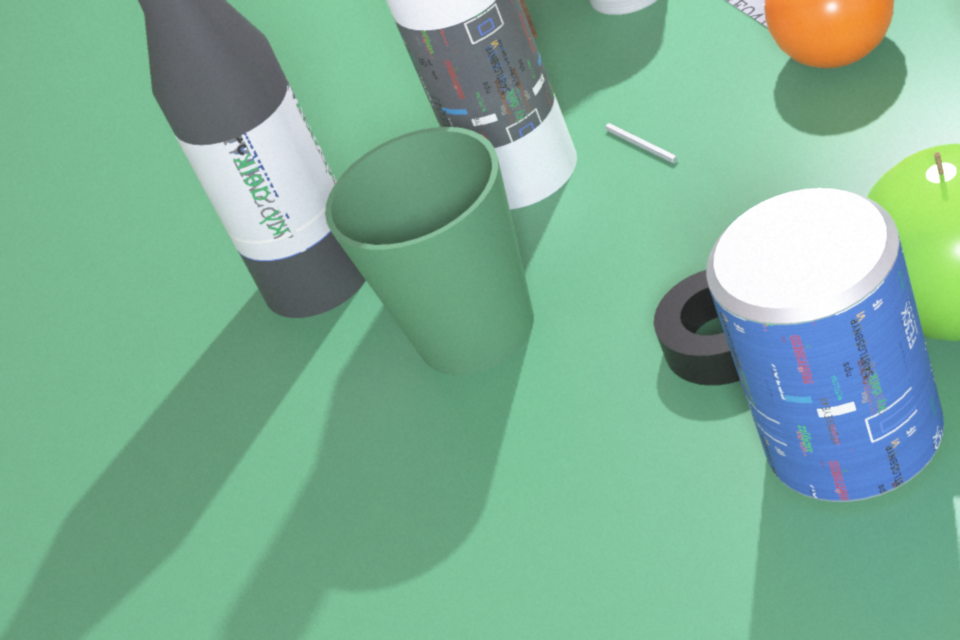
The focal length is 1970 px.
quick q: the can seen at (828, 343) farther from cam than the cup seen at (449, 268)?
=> No
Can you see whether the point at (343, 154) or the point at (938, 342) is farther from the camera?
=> The point at (343, 154)
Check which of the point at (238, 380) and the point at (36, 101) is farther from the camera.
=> The point at (36, 101)
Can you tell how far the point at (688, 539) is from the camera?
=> Roughly 0.807 m
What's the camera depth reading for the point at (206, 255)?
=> Roughly 1.061 m
